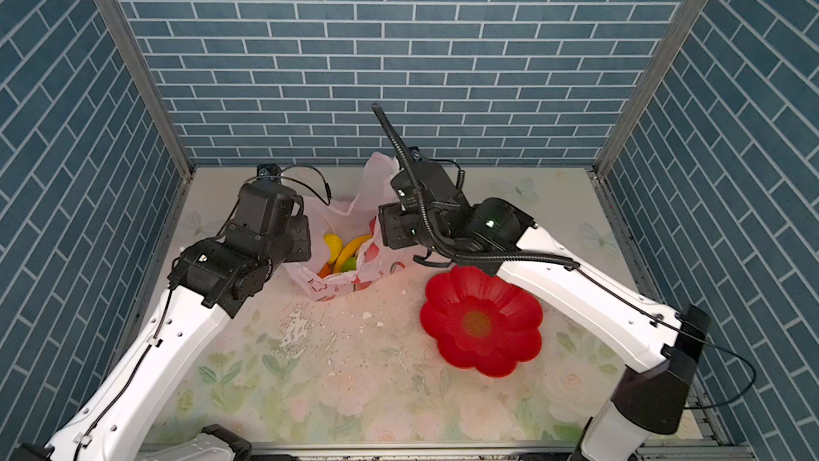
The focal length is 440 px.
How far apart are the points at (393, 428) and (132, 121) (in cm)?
88.0
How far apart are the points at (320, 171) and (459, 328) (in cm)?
49.5
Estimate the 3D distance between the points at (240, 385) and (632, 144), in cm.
110.5
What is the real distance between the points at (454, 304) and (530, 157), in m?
0.54
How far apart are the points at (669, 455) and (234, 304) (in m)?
0.83
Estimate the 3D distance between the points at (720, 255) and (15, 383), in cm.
125.4
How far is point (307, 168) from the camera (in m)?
0.64
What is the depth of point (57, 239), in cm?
76.7
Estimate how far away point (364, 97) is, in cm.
109.2
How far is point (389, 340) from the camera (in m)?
0.92
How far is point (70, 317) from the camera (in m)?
0.80
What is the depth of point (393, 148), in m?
0.50
